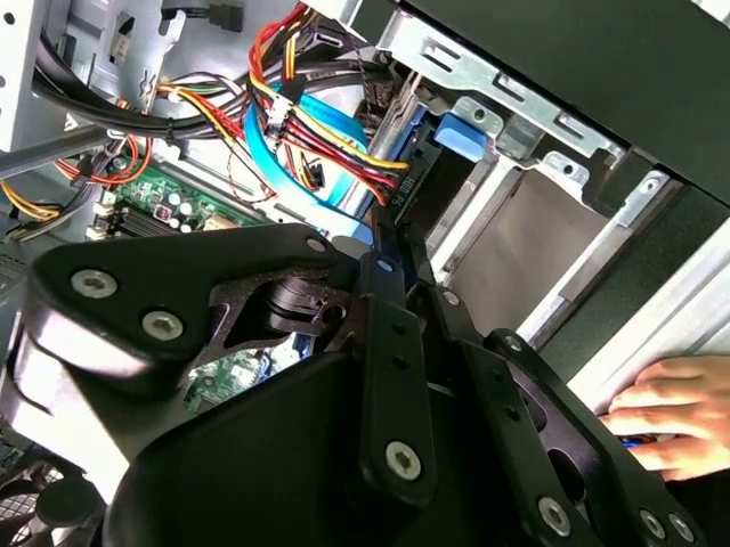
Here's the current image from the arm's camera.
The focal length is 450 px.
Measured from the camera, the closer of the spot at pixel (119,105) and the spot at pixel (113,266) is the spot at pixel (113,266).
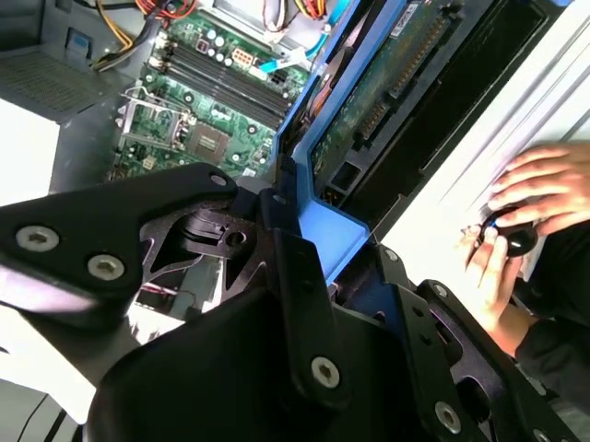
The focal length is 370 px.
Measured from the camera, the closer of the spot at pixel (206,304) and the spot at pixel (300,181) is the spot at pixel (300,181).
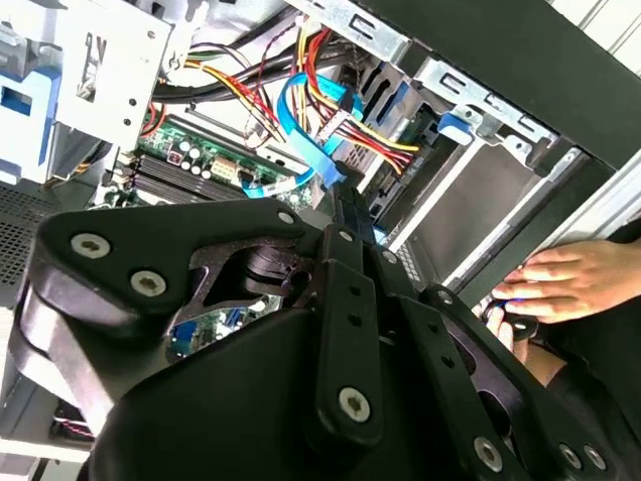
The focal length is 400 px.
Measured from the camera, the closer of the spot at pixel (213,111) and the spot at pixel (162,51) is the spot at pixel (162,51).
